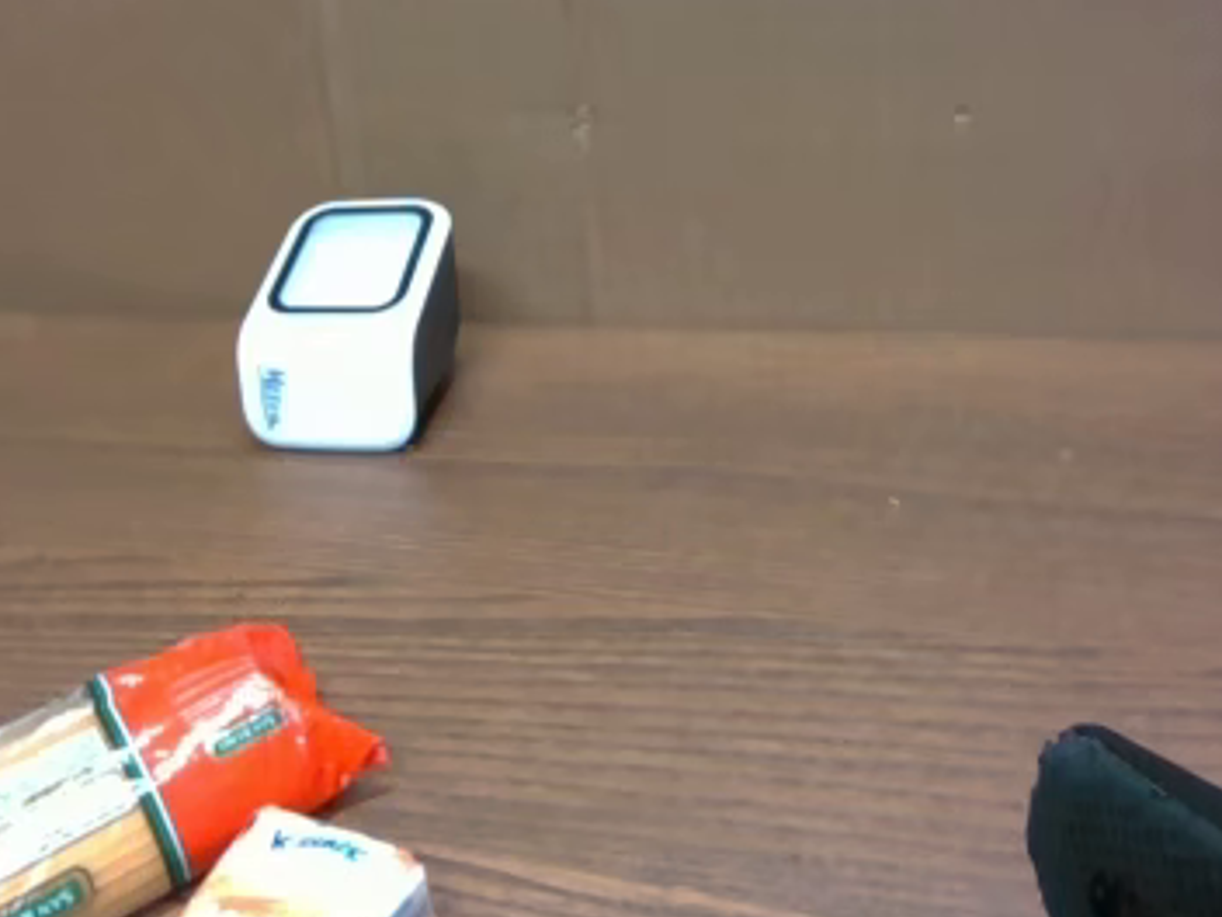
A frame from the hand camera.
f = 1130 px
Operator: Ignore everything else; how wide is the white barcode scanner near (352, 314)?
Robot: about 10.6 cm
